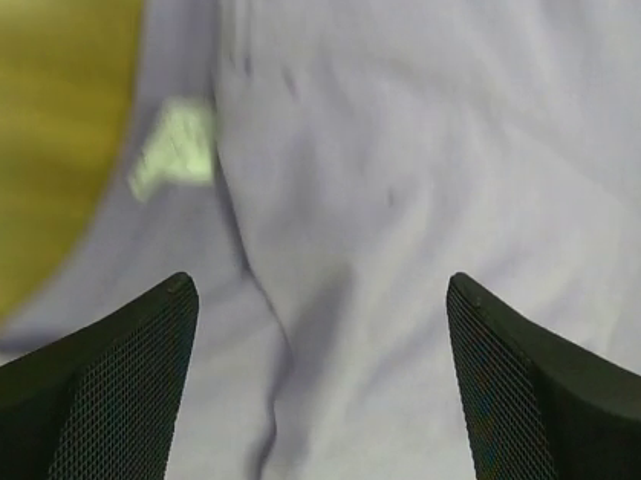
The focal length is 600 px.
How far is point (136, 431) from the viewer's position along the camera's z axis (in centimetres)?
11.0

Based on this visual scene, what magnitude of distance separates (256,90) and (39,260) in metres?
0.088

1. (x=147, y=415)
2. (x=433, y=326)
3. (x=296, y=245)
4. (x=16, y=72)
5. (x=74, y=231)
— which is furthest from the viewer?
(x=433, y=326)

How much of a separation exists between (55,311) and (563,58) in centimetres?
21.6

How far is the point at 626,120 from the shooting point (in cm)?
26.5

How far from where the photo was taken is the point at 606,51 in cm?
24.8

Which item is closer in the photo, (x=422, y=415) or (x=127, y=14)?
(x=127, y=14)

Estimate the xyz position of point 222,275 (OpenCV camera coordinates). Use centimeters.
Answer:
(-3.5, 1.3, 21.7)

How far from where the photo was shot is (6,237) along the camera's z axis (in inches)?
7.35

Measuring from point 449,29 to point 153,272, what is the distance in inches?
5.45

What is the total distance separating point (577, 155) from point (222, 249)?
0.162m

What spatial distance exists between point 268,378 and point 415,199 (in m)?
0.091

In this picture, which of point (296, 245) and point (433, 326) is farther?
point (433, 326)

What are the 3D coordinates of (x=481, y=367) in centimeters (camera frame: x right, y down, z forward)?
(3.1, 2.4, 11.3)

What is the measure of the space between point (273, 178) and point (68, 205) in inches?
2.64

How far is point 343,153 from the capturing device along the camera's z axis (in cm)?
21.9

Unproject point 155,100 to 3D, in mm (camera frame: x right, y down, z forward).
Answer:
(-52, -44, 189)

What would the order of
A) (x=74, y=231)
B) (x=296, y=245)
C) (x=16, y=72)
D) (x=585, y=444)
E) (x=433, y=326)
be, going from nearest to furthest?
1. (x=585, y=444)
2. (x=16, y=72)
3. (x=74, y=231)
4. (x=296, y=245)
5. (x=433, y=326)

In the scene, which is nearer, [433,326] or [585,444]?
[585,444]

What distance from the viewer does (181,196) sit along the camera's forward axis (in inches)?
7.94

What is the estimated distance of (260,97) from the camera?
20.1 cm

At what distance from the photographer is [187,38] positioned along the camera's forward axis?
0.187 metres

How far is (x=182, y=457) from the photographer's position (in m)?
0.235
